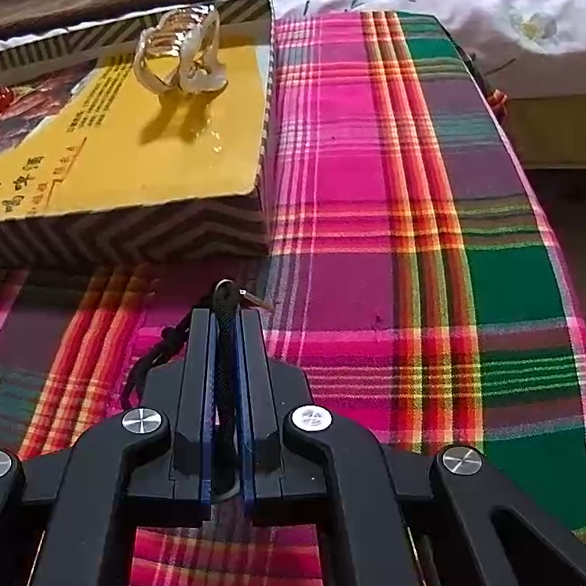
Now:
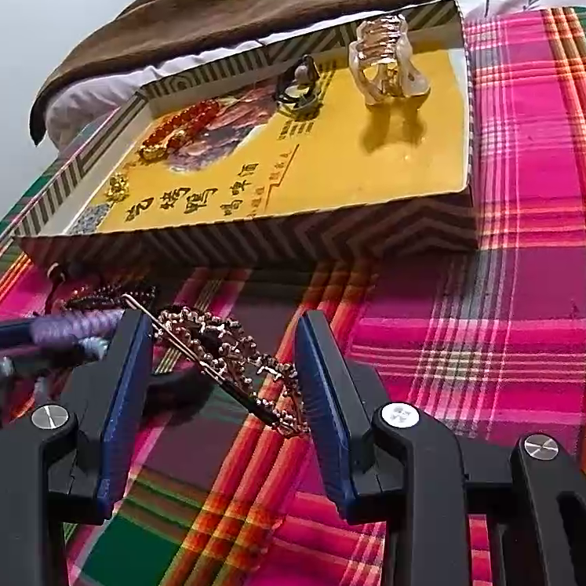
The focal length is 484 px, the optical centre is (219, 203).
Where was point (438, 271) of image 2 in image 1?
[224, 277]
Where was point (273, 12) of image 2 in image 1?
[87, 0]
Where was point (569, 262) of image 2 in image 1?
[371, 269]
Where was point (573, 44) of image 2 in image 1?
[391, 47]
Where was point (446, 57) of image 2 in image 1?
[253, 53]
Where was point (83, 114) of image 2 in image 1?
out of view
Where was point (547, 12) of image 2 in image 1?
[367, 15]
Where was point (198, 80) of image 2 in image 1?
out of view
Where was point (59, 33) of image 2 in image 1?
out of view
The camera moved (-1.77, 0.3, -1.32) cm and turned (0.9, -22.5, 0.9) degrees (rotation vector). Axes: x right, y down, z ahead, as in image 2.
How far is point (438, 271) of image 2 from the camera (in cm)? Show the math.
Match in image 1: (224, 277)
Lens distortion: too large to triangulate
Depth by eye: about 19.2 cm
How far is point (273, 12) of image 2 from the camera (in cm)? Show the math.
Match in image 1: (87, 0)
Lens distortion: too large to triangulate
Depth by eye: about 74.9 cm
